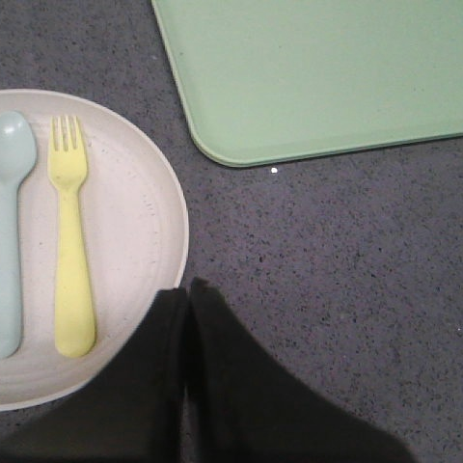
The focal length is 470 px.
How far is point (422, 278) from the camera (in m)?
0.322
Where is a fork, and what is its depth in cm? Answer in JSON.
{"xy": [75, 318], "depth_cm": 26.8}
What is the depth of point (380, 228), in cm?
33.6
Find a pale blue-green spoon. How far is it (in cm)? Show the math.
Location: (11, 145)
Opposite edges: (4, 357), (11, 111)
Apparent span = sqrt((11 - 4)^2 + (357 - 111)^2) = 246 px
Real span: about 15.9 cm
Depth = focal length * real span / apparent span = 470 * 15.9 / 246 = 30.4 cm
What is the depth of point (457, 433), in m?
0.277
